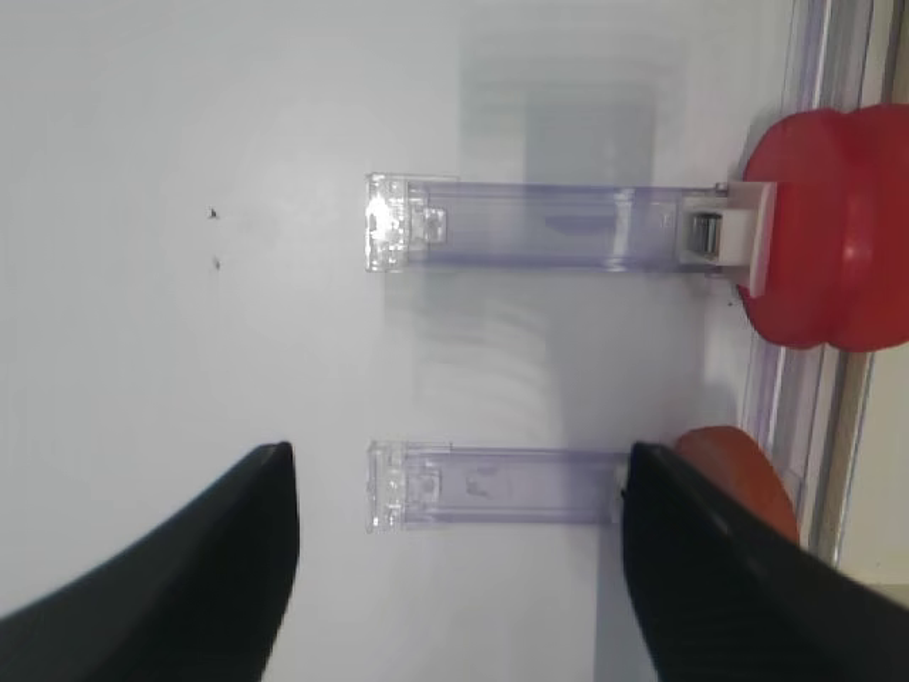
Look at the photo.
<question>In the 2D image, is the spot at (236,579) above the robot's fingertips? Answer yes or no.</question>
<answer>No.</answer>
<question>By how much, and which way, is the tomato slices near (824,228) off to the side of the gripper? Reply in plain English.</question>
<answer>The sideways correction needed to align the end effector with the tomato slices near (824,228) is 11 centimeters to the right.</answer>
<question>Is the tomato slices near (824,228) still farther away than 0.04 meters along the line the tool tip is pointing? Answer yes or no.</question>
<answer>Yes.</answer>
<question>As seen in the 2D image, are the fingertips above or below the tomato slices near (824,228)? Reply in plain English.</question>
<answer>The fingertips appear below the tomato slices near (824,228) in the 2D image.</answer>
